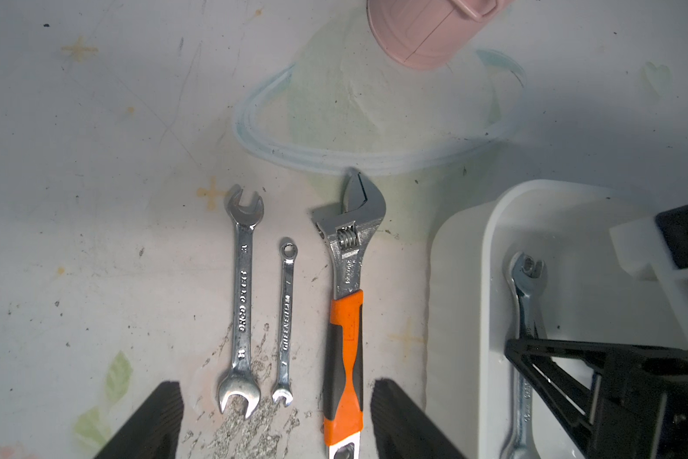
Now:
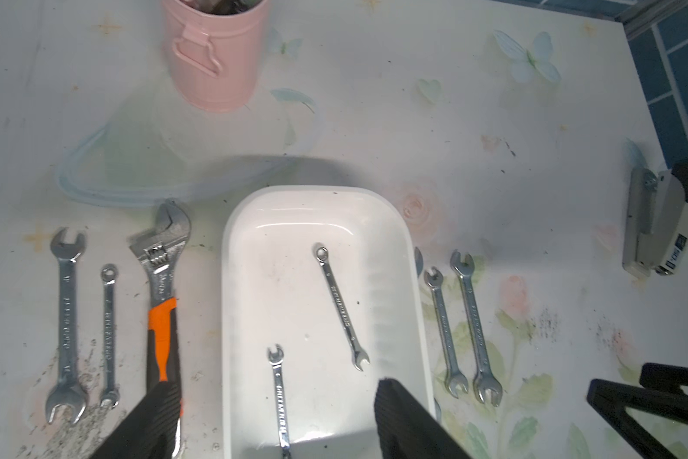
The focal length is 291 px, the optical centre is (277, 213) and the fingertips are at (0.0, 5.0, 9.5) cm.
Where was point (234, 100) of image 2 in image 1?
[442, 56]
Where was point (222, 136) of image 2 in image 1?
[418, 100]
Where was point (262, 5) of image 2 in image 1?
out of view
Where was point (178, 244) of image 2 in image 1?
[371, 227]
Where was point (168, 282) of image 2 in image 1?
[356, 271]
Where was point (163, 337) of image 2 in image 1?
[351, 336]
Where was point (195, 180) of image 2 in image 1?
[384, 150]
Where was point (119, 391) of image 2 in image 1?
[291, 387]
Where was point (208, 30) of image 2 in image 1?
out of view
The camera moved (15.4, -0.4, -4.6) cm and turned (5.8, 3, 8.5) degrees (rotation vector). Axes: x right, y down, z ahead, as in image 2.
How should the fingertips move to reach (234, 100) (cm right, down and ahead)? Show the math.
Same point in image 1: (442, 56)
Lens distortion: small
With the camera's turn undone = (442, 56) rotated by (-5.8, -3, -8.5) degrees = (394, 76)
Shift in x = 394 - 234 = 160 px
Pixels from centre = 394 - 277 = 117 px
Depth = (focal length * move right - pixels from centre * move ahead) / shift = (291 * 15.4 - 117 * (-4.6)) / 160 = (4481.4 - (-538.2)) / 160 = 5019.6 / 160 = 31.4 cm
Right of the camera ~ -4.7 cm
Down from the camera ~ -11.4 cm
From the fingertips = (right, down, depth) - fingertips = (-4.7, -11.4, 31.4) - (0.0, 5.0, 9.5) = (-4.7, -16.4, 21.9) cm
Between the fingers? no
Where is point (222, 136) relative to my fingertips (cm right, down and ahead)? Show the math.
Same point in image 1: (418, 100)
Lens distortion: small
With the camera's turn undone = (418, 100) rotated by (-5.8, -3, -8.5) degrees = (380, 118)
Shift in x = 380 - 222 = 158 px
Pixels from centre = 380 - 277 = 103 px
Depth = (focal length * move right - pixels from centre * move ahead) / shift = (291 * 15.4 - 103 * (-4.6)) / 158 = (4481.4 - (-473.8)) / 158 = 4955.2 / 158 = 31.4 cm
Right of the camera ~ -5.9 cm
Down from the camera ~ -7.7 cm
From the fingertips = (right, down, depth) - fingertips = (-5.9, -7.7, 31.4) - (0.0, 5.0, 9.5) = (-5.9, -12.7, 21.9) cm
Between the fingers? no
